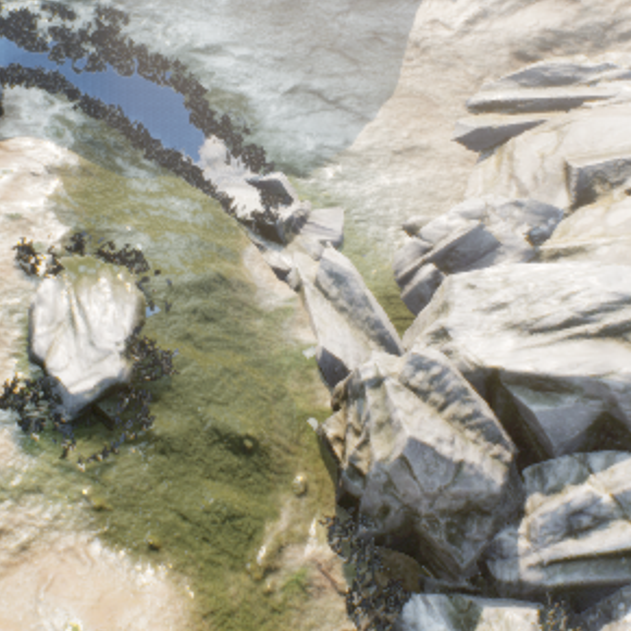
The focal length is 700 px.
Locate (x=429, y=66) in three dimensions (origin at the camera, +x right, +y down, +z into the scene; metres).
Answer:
(4.76, -10.51, 28.11)

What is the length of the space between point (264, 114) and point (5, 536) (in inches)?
688

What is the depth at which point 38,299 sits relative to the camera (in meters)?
13.3

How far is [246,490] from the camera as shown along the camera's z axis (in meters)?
13.3

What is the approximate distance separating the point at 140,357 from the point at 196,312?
7.28ft

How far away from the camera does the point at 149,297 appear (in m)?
14.8

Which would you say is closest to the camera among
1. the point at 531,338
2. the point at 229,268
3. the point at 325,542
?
the point at 325,542

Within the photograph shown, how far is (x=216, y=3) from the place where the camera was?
91.4 ft

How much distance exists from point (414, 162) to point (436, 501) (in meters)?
14.4

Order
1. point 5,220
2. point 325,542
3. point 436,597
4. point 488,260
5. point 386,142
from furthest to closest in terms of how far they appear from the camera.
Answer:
point 386,142, point 488,260, point 5,220, point 325,542, point 436,597

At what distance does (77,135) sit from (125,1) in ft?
33.5

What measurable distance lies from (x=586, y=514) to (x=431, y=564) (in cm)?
297

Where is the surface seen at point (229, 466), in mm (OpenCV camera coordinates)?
(-1624, 2642, 13377)

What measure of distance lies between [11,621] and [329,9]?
87.2ft

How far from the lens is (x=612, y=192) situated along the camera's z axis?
20555 mm

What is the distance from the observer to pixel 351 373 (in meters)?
14.8

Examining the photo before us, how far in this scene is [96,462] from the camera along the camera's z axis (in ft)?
39.3

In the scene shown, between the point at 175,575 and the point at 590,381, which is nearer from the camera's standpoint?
the point at 175,575

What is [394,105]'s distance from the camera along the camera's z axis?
1035 inches

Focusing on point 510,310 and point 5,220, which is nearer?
point 5,220

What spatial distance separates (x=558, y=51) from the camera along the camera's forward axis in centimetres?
2941

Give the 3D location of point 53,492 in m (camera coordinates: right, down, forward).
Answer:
(-4.13, 2.66, 11.27)
